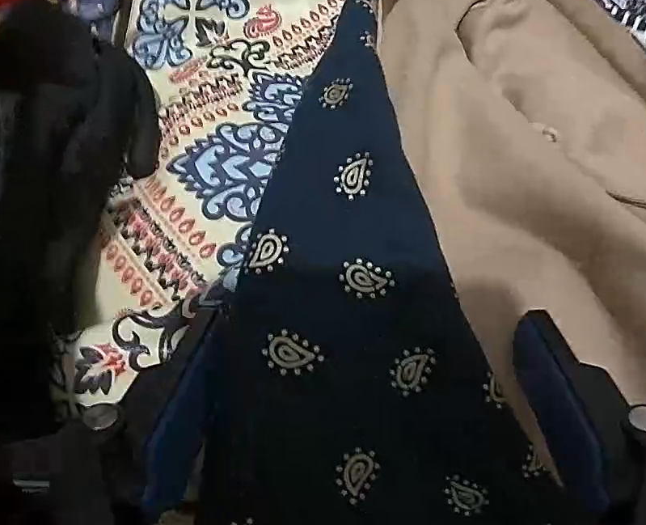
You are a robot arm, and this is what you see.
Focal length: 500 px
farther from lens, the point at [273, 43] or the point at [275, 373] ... The point at [273, 43].
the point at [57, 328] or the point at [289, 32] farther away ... The point at [289, 32].
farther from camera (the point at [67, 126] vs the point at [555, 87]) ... The point at [555, 87].
